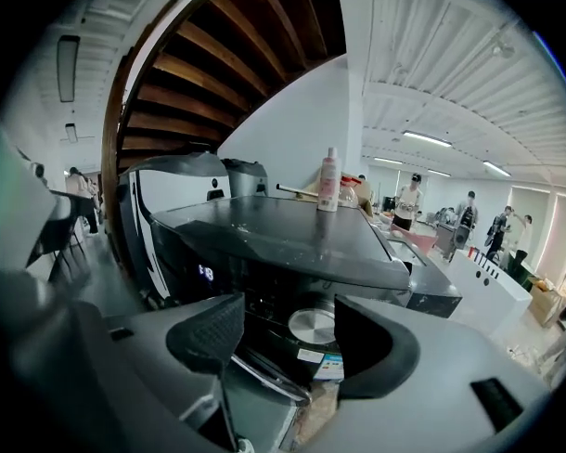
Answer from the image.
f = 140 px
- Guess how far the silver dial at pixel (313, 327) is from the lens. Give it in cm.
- The z-distance from the camera to the silver dial at pixel (313, 327) is 13.7 cm.
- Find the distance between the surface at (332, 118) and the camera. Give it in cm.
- Seen from the camera, the surface at (332, 118) lies at a depth of 123.9 cm.
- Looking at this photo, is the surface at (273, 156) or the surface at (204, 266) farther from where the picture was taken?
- Between the surface at (273, 156) and the surface at (204, 266), the more distant from the lens is the surface at (273, 156).
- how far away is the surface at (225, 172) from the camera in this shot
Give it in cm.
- Along the camera's viewing axis, the surface at (225, 172) is 83.4 cm out.
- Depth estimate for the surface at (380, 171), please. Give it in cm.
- The z-distance from the camera to the surface at (380, 171) is 452.1 cm.
